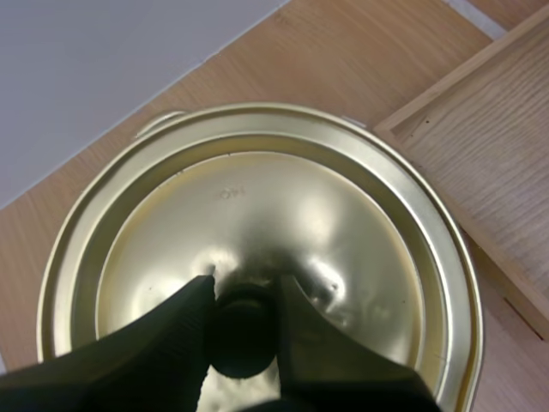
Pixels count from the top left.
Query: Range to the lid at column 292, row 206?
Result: ~139 millimeters
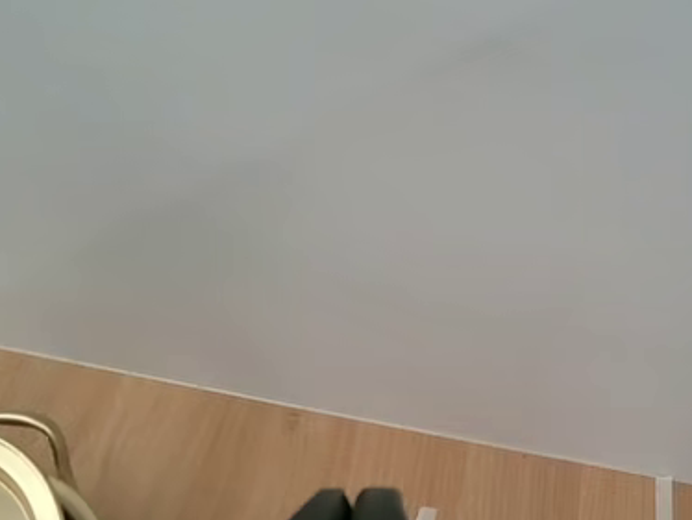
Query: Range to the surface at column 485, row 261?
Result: ~390 millimeters
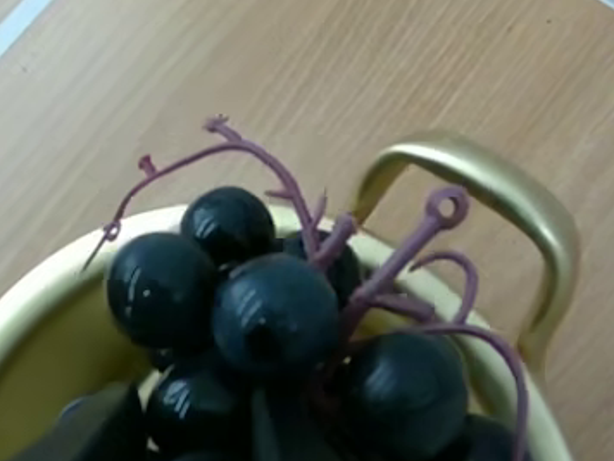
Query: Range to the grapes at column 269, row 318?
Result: ~108 millimeters
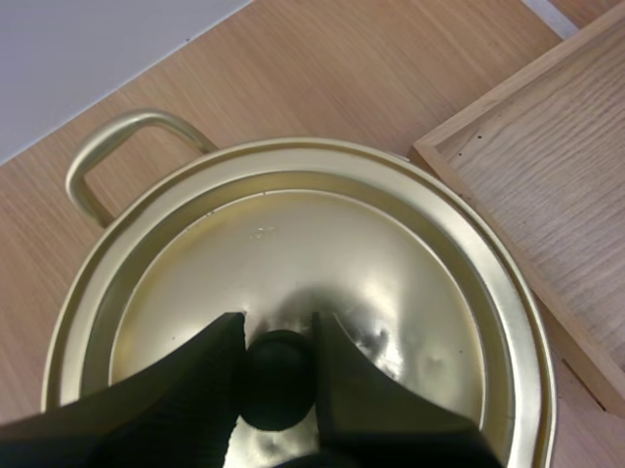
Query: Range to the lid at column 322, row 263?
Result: ~137 millimeters
